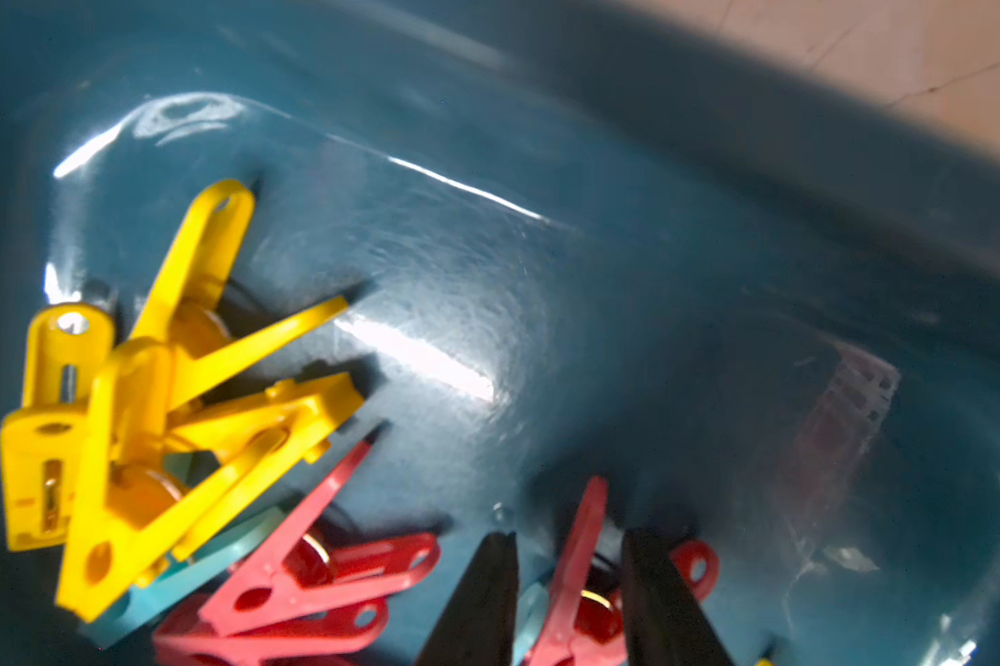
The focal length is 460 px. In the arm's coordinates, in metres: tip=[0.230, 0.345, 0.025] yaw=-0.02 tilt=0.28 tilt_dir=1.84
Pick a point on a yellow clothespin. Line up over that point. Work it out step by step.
Yellow clothespin: pixel (71, 333)
Going straight down, the gripper lands at: (565, 557)
Gap right in the image ≈ -0.104 m
Gap up in the image ≈ 0.043 m
Image right, in the arm's axes = (cos(yaw), sin(yaw)) = (cos(-0.02), sin(-0.02)) = (1.000, -0.020)
Image up, in the arm's axes = (-sin(yaw), cos(yaw)) = (0.020, 1.000)
Move = gap right × image right + gap up × image up = -0.104 × (1.000, -0.020) + 0.043 × (0.020, 1.000) = (-0.103, 0.045) m
New position = tip + move = (0.230, 0.345) + (-0.103, 0.045) = (0.127, 0.390) m
Length of the move = √((-0.103)² + 0.045²) = 0.112 m
Already lined up (within 0.02 m)? 0.112 ≥ 0.02, so no
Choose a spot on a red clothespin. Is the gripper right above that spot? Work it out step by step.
Red clothespin: pixel (295, 579)
Going straight down, the gripper lands at: (565, 557)
Gap right in the image ≈ -0.058 m
Gap up in the image ≈ -0.006 m
Image right, in the arm's axes = (cos(yaw), sin(yaw)) = (cos(-0.02), sin(-0.02)) = (1.000, -0.020)
Image up, in the arm's axes = (-sin(yaw), cos(yaw)) = (0.020, 1.000)
Move = gap right × image right + gap up × image up = -0.058 × (1.000, -0.020) + (-0.006) × (0.020, 1.000) = (-0.058, -0.005) m
New position = tip + move = (0.230, 0.345) + (-0.058, -0.005) = (0.172, 0.340) m
Length of the move = √((-0.058)² + (-0.005)²) = 0.058 m
Lined up (within 0.02 m)? 0.058 ≥ 0.02, so no
